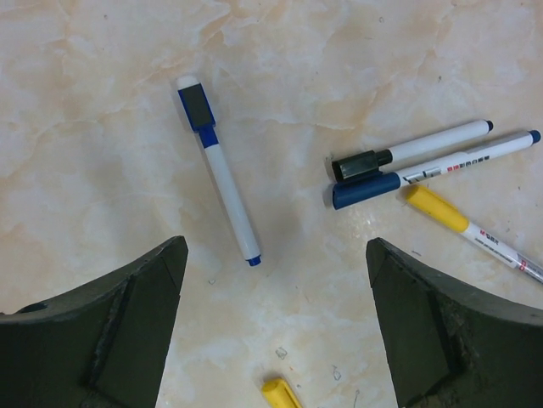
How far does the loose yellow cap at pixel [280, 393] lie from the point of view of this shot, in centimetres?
19.4 cm
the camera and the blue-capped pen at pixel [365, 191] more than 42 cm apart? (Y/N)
N
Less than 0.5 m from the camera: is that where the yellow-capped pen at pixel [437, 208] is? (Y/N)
Y
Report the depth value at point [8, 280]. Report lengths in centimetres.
17.9 cm
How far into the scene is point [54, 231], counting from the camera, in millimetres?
181 mm
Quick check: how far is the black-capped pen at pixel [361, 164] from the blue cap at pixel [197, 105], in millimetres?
96 mm
